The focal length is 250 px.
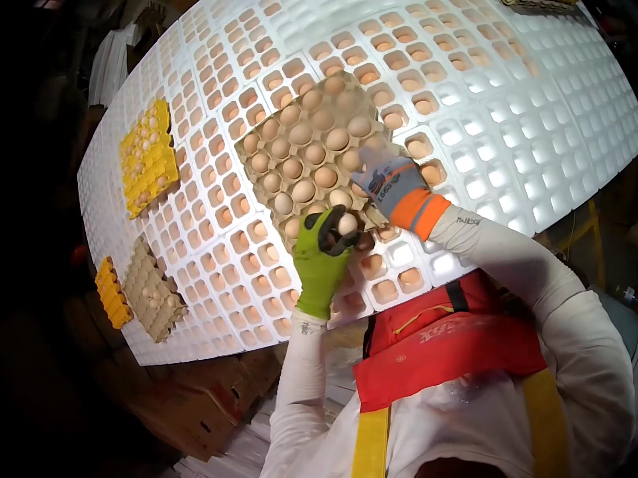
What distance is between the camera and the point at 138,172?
595 mm

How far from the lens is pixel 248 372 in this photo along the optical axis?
1344 mm

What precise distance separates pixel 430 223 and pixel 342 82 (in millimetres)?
309

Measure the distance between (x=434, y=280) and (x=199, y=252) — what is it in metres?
0.561

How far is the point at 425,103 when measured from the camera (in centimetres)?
41.5

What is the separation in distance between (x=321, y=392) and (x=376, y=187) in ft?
1.111

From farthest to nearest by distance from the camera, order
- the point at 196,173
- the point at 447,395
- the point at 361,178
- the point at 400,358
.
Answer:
the point at 196,173 → the point at 361,178 → the point at 400,358 → the point at 447,395

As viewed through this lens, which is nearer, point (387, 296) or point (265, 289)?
point (387, 296)

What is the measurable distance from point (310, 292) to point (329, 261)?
0.056m

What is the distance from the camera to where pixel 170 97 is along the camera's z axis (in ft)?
1.886

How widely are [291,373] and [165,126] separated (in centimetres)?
71.3

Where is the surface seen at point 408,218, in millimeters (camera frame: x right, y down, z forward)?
(116, -27, 305)

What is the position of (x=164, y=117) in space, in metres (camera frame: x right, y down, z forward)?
(-0.470, -0.359, 0.560)

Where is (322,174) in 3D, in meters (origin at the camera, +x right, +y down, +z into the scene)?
(0.006, -0.115, 0.424)

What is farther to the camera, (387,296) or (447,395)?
(387,296)

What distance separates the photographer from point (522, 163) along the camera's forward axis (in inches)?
14.97

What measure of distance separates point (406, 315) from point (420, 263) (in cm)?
10.6

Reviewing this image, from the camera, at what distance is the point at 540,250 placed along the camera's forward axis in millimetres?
215

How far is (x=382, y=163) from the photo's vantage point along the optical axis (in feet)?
1.034

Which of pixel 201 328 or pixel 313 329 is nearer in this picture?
pixel 313 329

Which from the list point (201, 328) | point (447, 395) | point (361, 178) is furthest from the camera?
point (201, 328)

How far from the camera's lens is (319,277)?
13.68 inches

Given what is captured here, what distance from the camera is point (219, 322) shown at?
0.631 m
